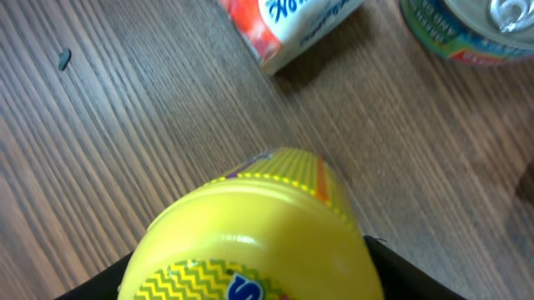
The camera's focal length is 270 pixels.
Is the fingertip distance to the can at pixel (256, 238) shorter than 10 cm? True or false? True.
